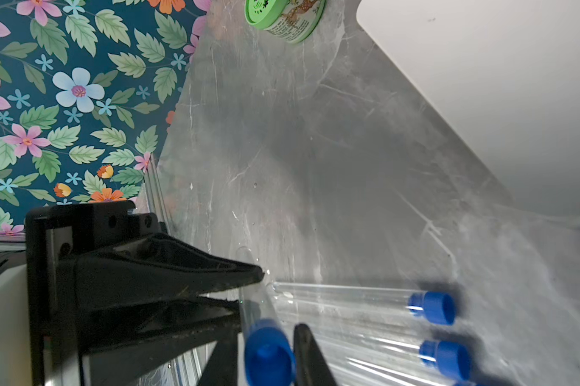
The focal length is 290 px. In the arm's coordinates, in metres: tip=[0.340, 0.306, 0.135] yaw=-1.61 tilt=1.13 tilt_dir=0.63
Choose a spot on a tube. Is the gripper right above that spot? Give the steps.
Tube: pixel (406, 304)
Going straight down, the gripper lands at: (420, 319)
Offset right in the image ≈ -0.010 m
Offset up in the image ≈ 0.007 m
Image right, in the arm's axes = (cos(yaw), sin(yaw)) = (cos(-1.61), sin(-1.61)) = (-0.039, -0.999)
Image up, in the arm's axes = (-sin(yaw), cos(yaw)) = (0.999, -0.039)
Move = offset right * image right + offset up * image up = -0.010 * (-0.039, -0.999) + 0.007 * (0.999, -0.039) = (0.007, 0.010) m
New position = tip + move = (0.340, 0.306) + (0.007, 0.010) = (0.347, 0.316) m
Length of the move = sqrt(0.007^2 + 0.010^2) = 0.012 m
Lined up (within 0.02 m)? 0.012 < 0.02, so yes
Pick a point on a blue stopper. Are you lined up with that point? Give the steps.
Blue stopper: pixel (443, 355)
Going straight down, the gripper lands at: (420, 319)
Offset right in the image ≈ 0.011 m
Offset up in the image ≈ -0.015 m
Image right, in the arm's axes = (cos(yaw), sin(yaw)) = (cos(-1.61), sin(-1.61)) = (-0.039, -0.999)
Image up, in the arm's axes = (-sin(yaw), cos(yaw)) = (0.999, -0.039)
Move = offset right * image right + offset up * image up = 0.011 * (-0.039, -0.999) + (-0.015) * (0.999, -0.039) = (-0.015, -0.010) m
New position = tip + move = (0.340, 0.306) + (-0.015, -0.010) = (0.325, 0.296) m
Length of the move = sqrt((-0.015)^2 + (-0.010)^2) = 0.018 m
Lined up (within 0.02 m)? 0.018 < 0.02, so yes
